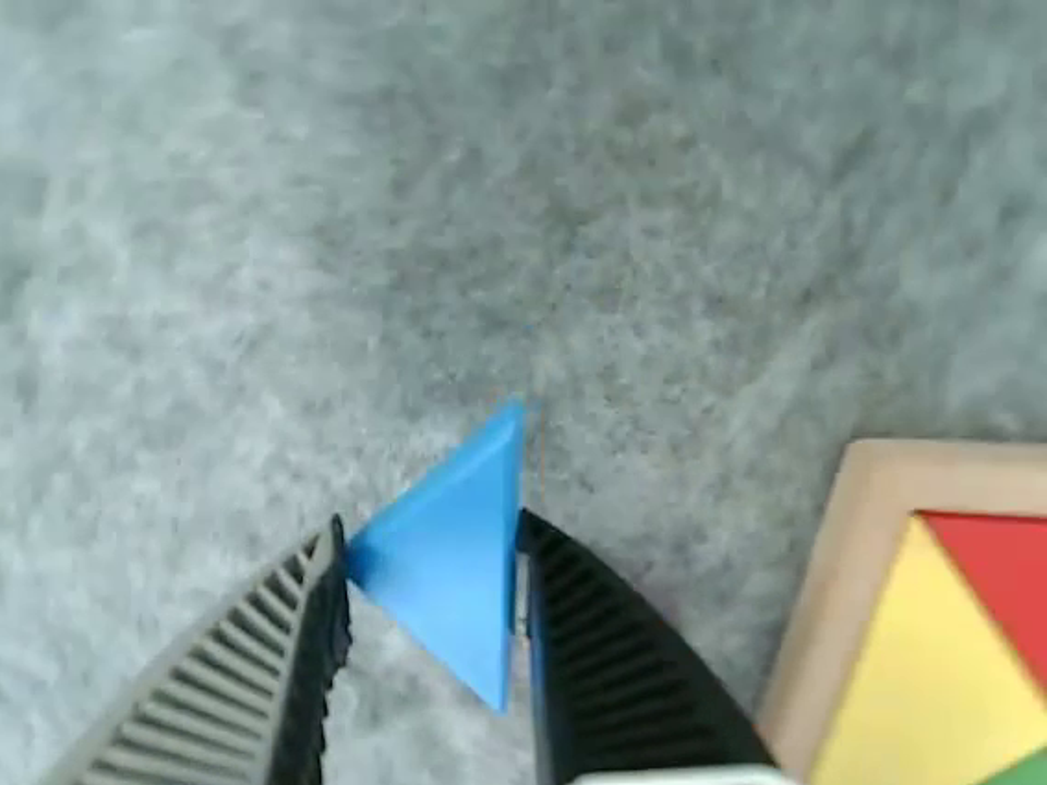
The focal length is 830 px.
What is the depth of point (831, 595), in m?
0.153
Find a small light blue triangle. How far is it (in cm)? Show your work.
Position in the image: (447, 564)
Endpoints: (350, 545), (514, 557)
Size in the image = sqrt((514 - 350)**2 + (557 - 545)**2) = 164 px
True size ~ 2.4 cm
Depth = focal length * true size / size in the image = 830 * 2.4 / 164 = 12.1 cm
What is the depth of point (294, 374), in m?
0.137
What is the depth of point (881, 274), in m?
0.134
